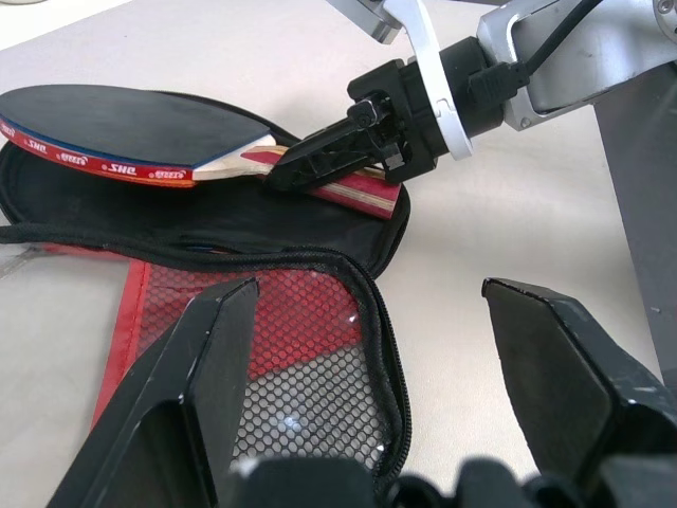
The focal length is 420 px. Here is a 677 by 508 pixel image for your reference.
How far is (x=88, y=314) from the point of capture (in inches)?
8.22

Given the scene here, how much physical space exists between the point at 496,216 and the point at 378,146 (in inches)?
4.08

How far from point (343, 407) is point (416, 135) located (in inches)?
5.27

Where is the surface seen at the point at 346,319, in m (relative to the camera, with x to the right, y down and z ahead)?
(0.003, 0.030, 0.200)

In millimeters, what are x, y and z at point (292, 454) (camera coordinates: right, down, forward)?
(-18, 77, 161)

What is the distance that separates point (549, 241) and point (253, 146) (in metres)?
0.19

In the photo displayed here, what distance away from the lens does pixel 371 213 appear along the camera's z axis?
0.822 feet

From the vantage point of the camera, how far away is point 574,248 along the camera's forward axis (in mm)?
253

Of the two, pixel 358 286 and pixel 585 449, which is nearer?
pixel 585 449

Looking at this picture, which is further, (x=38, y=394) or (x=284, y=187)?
(x=284, y=187)

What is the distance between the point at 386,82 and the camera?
20.3cm

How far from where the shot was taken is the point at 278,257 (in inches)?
8.17

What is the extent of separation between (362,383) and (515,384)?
10.1 centimetres

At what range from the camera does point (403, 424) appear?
0.544 feet

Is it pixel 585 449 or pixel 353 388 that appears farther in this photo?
pixel 353 388

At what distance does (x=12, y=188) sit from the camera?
0.26 m

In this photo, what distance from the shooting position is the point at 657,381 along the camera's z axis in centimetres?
6.1
